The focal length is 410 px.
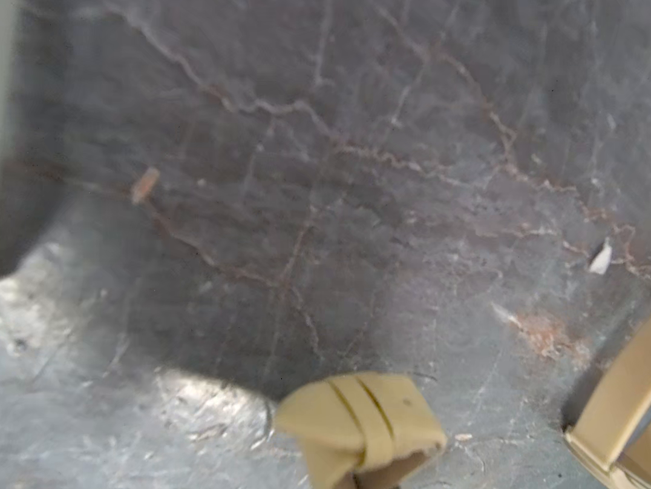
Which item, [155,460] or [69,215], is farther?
[155,460]

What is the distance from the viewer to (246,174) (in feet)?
0.238

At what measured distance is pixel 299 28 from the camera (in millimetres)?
66

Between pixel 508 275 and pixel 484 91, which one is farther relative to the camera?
pixel 508 275

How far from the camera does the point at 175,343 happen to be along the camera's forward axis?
0.081 meters

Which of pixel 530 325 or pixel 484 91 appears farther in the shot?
pixel 530 325

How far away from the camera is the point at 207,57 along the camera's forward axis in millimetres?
64

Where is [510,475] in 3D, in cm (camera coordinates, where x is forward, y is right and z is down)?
(14.2, 6.9, 8.1)

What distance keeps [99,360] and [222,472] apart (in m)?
0.041

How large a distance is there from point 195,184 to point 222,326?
2.8 centimetres

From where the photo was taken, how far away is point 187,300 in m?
0.078

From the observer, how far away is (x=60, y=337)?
75 millimetres

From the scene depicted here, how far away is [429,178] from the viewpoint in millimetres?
83

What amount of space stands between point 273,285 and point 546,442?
12.4 centimetres

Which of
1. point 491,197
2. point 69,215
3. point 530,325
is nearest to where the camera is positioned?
point 69,215

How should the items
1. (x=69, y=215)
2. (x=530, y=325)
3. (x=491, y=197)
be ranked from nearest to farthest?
1. (x=69, y=215)
2. (x=491, y=197)
3. (x=530, y=325)

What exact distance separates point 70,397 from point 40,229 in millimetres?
32

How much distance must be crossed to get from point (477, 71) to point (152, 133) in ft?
0.192

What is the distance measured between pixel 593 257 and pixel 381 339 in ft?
0.212

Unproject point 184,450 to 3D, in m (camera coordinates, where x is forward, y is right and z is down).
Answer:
(0.092, -0.031, 0.044)

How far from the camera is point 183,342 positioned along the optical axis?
0.082m

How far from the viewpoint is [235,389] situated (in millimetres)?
90

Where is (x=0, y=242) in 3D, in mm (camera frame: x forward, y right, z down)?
(66, -49, 0)
